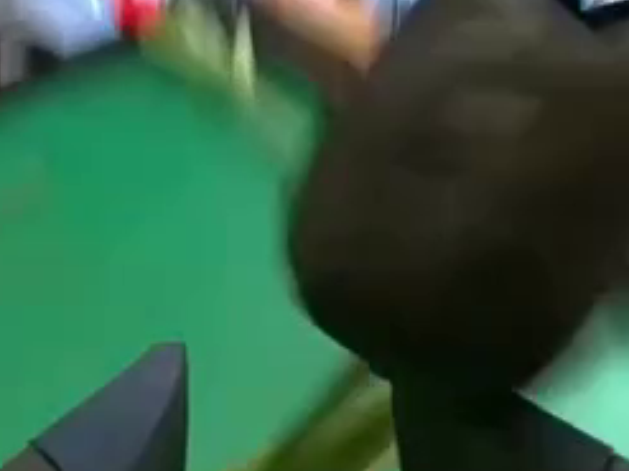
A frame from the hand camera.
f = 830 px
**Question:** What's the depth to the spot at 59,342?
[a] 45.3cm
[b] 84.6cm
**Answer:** [a]

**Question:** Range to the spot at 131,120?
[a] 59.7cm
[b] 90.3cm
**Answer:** [a]

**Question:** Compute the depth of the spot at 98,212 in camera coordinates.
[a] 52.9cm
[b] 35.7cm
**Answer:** [a]

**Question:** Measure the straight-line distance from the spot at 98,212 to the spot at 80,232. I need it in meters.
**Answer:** 0.022m

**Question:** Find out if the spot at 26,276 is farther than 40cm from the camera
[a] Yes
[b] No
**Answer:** [a]

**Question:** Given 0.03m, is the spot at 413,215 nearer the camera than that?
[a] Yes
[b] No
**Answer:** [b]

